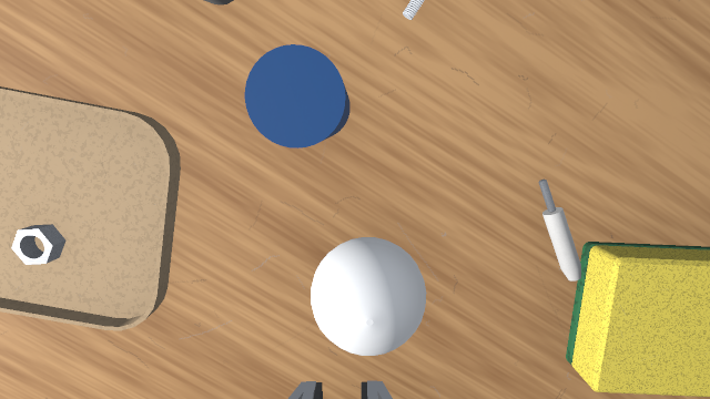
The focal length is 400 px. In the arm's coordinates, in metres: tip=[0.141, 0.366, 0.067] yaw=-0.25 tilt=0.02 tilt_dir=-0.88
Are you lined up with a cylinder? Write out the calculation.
Cylinder: pixel (296, 96)
Spot straight below the gripper: (345, 333)
Error right in the picture ~ -0.012 m
Error up in the picture ~ 0.099 m
Picture right, in the arm's axes = (cos(yaw), sin(yaw)) = (cos(-0.25), sin(-0.25)) = (0.969, -0.247)
Picture up, in the arm's axes = (-sin(yaw), cos(yaw)) = (0.247, 0.969)
Move = error right * picture right + error up * picture up = -0.012 * (0.969, -0.247) + 0.099 * (0.247, 0.969) = (0.013, 0.099) m
Target = tip + move = (0.141, 0.366) + (0.013, 0.099) = (0.154, 0.465) m
Length of the move = sqrt(0.013**2 + 0.099**2) = 0.100 m
Lined up (within 0.02 m)? 0.100 >= 0.02, so no
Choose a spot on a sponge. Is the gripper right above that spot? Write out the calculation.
Sponge: pixel (642, 319)
Spot straight below the gripper: (345, 333)
Error right in the picture ~ 0.146 m
Error up in the picture ~ -0.009 m (measured parallel to the ground, though from here the point appears above the landing spot)
Picture right, in the arm's axes = (cos(yaw), sin(yaw)) = (cos(-0.25), sin(-0.25)) = (0.969, -0.247)
Picture up, in the arm's axes = (-sin(yaw), cos(yaw)) = (0.247, 0.969)
Move = error right * picture right + error up * picture up = 0.146 * (0.969, -0.247) + (-0.009) * (0.247, 0.969) = (0.139, -0.045) m
Target = tip + move = (0.141, 0.366) + (0.139, -0.045) = (0.280, 0.321) m
Length of the move = sqrt(0.139**2 + (-0.045)**2) = 0.146 m
Lined up (within 0.02 m)? 0.146 >= 0.02, so no
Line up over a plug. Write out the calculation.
Plug: pixel (560, 235)
Spot straight below the gripper: (345, 333)
Error right in the picture ~ 0.113 m
Error up in the picture ~ 0.029 m
Picture right, in the arm's axes = (cos(yaw), sin(yaw)) = (cos(-0.25), sin(-0.25)) = (0.969, -0.247)
Picture up, in the arm's axes = (-sin(yaw), cos(yaw)) = (0.247, 0.969)
Move = error right * picture right + error up * picture up = 0.113 * (0.969, -0.247) + 0.029 * (0.247, 0.969) = (0.117, 0.000) m
Target = tip + move = (0.141, 0.366) + (0.117, 0.000) = (0.258, 0.366) m
Length of the move = sqrt(0.117**2 + 0.000**2) = 0.117 m
Lined up before the move (within 0.02 m)? 0.117 >= 0.02, so no
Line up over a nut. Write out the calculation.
Nut: pixel (31, 248)
Spot straight below the gripper: (345, 333)
Error right in the picture ~ -0.171 m
Error up in the picture ~ 0.028 m
Picture right, in the arm's axes = (cos(yaw), sin(yaw)) = (cos(-0.25), sin(-0.25)) = (0.969, -0.247)
Picture up, in the arm's axes = (-sin(yaw), cos(yaw)) = (0.247, 0.969)
Move = error right * picture right + error up * picture up = -0.171 * (0.969, -0.247) + 0.028 * (0.247, 0.969) = (-0.159, 0.069) m
Target = tip + move = (0.141, 0.366) + (-0.159, 0.069) = (-0.018, 0.435) m
Length of the move = sqrt((-0.159)**2 + 0.069**2) = 0.173 m
Lined up before the move (within 0.02 m)? 0.173 >= 0.02, so no
